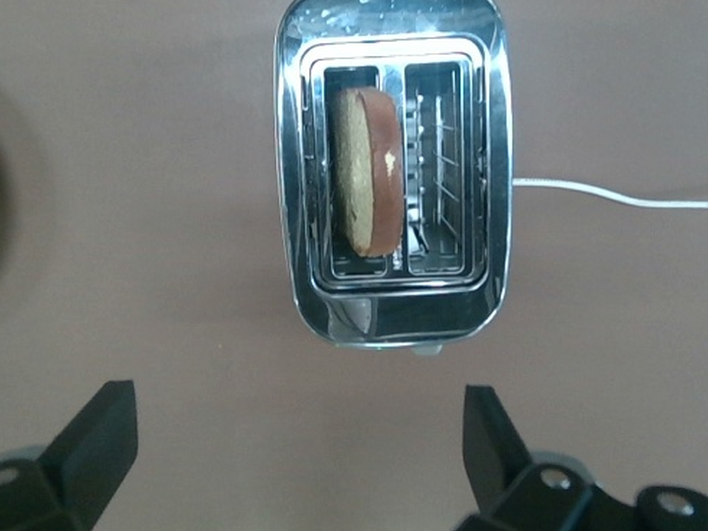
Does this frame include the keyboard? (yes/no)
No

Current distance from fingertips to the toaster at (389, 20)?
25.6 cm

